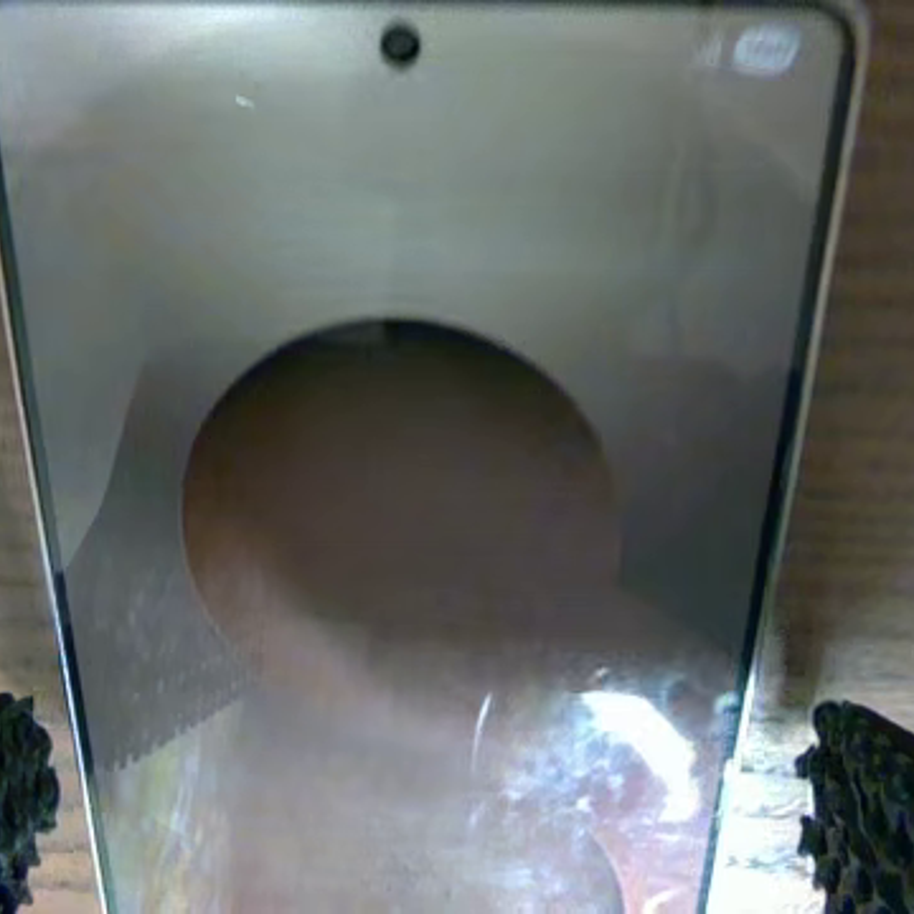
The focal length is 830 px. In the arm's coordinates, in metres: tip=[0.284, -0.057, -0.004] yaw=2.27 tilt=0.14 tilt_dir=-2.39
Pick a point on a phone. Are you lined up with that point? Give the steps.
Phone: at (415, 239)
Spot straight below the gripper: (438, 726)
Gap right in the picture ≈ -0.002 m
Gap up in the picture ≈ 0.057 m
Picture right, in the arm's axes = (cos(yaw), sin(yaw)) = (cos(2.27), sin(2.27)) = (-0.644, 0.765)
Picture up, in the arm's axes = (-sin(yaw), cos(yaw)) = (-0.765, -0.644)
Move = gap right * picture right + gap up * picture up = -0.002 * (-0.644, 0.765) + 0.057 * (-0.765, -0.644) = (-0.042, -0.038) m
Target = tip + move = (0.284, -0.057) + (-0.042, -0.038) = (0.242, -0.095) m
Distance to move = sqrt((-0.042)^2 + (-0.038)^2) = 0.057 m
Lined up (within 0.02 m)? 0.057 >= 0.02, so no
